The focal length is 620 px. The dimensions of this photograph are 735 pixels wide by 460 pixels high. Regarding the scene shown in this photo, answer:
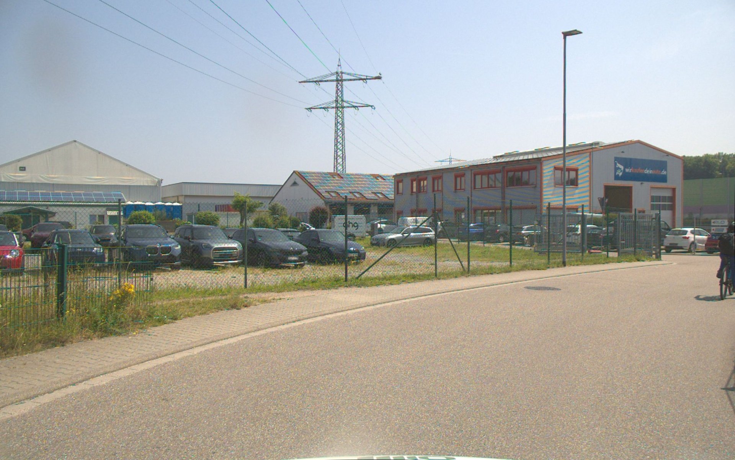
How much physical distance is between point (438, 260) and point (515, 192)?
26.2m

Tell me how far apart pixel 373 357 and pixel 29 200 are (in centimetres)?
6488

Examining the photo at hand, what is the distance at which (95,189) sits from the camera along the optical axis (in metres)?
77.3

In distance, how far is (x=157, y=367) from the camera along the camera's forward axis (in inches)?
251

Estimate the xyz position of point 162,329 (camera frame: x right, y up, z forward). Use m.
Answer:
(-2.80, -1.30, 8.18)

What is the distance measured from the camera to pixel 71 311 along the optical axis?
302 inches

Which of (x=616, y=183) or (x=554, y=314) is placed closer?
(x=554, y=314)

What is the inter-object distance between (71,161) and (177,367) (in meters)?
78.3

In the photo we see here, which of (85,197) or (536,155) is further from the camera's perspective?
(85,197)

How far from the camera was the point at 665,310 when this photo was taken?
11545 millimetres

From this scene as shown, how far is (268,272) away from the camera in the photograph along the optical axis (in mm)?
23159

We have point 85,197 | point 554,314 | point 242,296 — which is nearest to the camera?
point 554,314

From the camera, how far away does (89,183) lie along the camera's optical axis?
76.9 m

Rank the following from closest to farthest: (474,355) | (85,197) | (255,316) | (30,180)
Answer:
(474,355) < (255,316) < (85,197) < (30,180)

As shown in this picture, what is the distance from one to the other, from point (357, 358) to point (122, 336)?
9.74ft

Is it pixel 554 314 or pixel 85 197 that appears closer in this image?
pixel 554 314

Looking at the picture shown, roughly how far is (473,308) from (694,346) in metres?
3.85

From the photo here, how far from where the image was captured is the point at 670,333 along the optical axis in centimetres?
920

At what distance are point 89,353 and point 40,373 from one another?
93cm

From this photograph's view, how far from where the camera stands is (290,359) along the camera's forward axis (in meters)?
6.88

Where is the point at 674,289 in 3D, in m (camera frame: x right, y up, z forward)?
(7.39, -1.47, 15.17)

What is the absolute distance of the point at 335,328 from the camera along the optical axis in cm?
881

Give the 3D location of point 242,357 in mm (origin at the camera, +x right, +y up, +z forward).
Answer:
(-1451, -1393, 6870)
